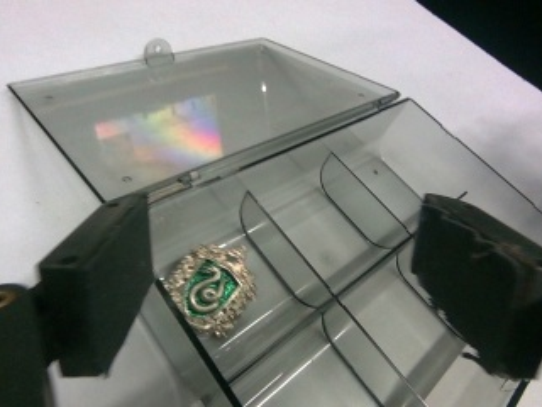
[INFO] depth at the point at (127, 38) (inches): 10
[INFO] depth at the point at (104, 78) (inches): 8
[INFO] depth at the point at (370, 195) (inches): 9
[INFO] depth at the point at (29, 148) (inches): 7
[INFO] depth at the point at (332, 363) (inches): 6
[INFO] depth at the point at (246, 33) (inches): 12
